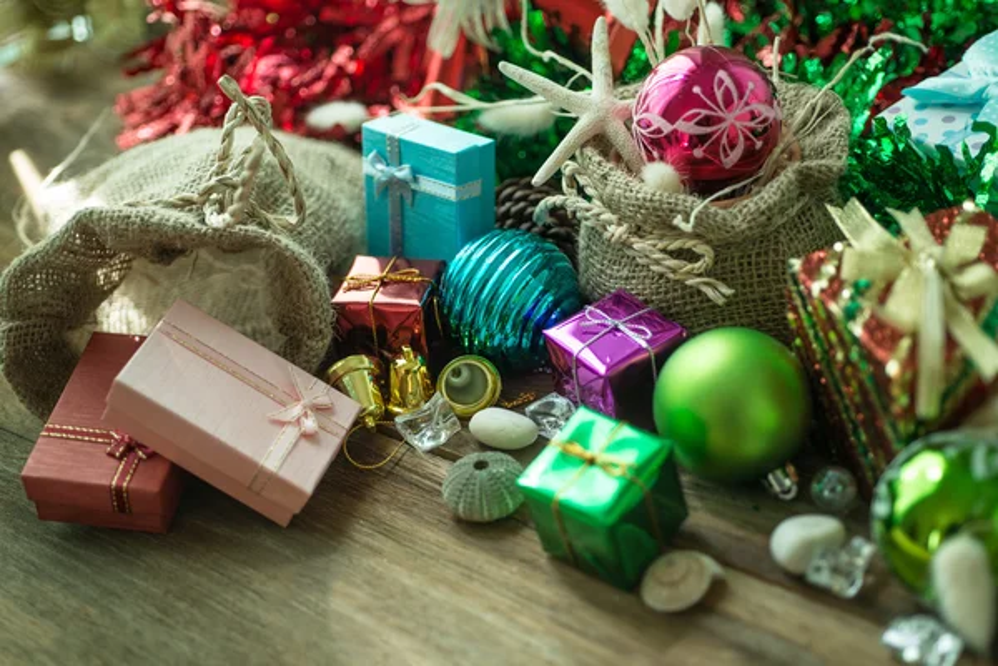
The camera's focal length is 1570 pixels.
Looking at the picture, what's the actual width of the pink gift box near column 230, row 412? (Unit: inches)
1.9

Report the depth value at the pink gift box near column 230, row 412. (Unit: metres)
0.529

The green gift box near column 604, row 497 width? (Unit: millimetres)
48

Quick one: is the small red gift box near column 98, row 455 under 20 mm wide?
no

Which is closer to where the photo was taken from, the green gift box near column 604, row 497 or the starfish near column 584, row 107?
green gift box

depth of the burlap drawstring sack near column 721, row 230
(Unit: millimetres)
531

